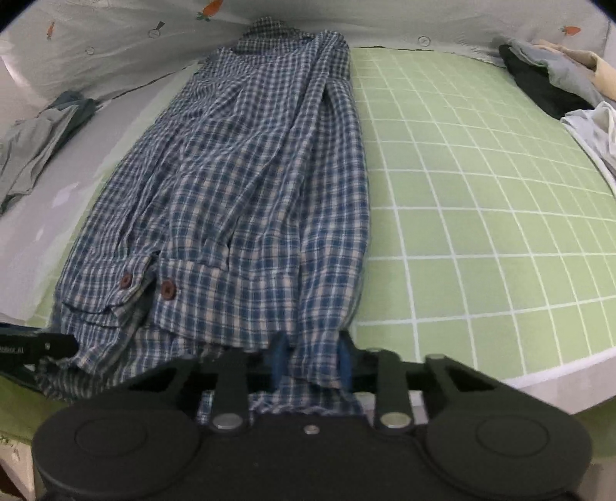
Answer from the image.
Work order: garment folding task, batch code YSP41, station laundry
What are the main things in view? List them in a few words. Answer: Checked garment, grid-patterned surface, other fabrics, printed cover, black gripper
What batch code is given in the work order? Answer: The batch code is YSP41.
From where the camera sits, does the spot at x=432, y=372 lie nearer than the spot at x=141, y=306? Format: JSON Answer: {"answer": true}
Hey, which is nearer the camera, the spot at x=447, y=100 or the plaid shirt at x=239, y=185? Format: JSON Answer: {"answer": "plaid shirt at x=239, y=185"}
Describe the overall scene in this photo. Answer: A blue and white checked garment with brown buttons lies on a pale green surface with a white grid pattern. Other pieces of clothing or fabric rest at the left and right, and a light cover with a carrot print is at the back. Black gripper parts are visible along the bottom edge, holding the near end of the garment.
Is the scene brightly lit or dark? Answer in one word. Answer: Bright
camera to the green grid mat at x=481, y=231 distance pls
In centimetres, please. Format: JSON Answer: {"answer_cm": 19}
